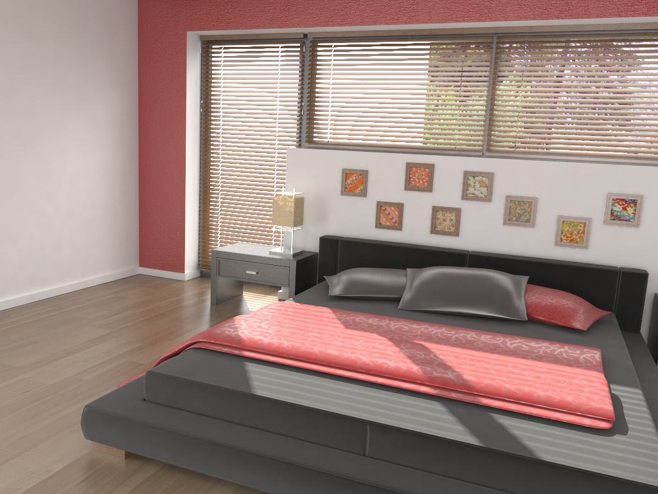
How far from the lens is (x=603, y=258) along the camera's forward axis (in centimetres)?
367

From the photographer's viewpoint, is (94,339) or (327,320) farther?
(94,339)

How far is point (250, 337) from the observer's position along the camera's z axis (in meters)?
2.53

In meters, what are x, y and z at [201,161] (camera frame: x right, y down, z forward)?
(-1.12, -0.75, 5.01)

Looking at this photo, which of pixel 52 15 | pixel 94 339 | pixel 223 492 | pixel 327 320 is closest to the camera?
pixel 223 492

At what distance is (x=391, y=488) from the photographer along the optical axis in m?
1.75

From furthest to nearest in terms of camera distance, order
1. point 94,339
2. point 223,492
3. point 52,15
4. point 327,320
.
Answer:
1. point 52,15
2. point 94,339
3. point 327,320
4. point 223,492

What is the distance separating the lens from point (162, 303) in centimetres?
427

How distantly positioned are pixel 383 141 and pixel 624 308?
203 cm

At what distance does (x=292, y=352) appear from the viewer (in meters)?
2.40

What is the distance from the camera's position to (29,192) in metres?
4.04

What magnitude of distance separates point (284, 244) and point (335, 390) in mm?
2460

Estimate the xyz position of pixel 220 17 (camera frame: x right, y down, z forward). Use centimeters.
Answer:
(-87, -183, 456)

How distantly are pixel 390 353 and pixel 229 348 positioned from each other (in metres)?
0.69

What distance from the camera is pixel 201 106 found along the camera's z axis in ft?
16.3

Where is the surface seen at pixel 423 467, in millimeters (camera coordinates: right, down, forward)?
(309, 720, 1858)

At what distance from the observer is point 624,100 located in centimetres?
376

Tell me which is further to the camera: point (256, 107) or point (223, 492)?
point (256, 107)

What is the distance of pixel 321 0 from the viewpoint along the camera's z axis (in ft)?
13.9

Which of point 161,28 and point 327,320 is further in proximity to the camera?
point 161,28

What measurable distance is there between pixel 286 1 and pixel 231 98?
3.17 feet

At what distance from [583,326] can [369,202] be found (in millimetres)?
1753

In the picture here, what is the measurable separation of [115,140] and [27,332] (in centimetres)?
191
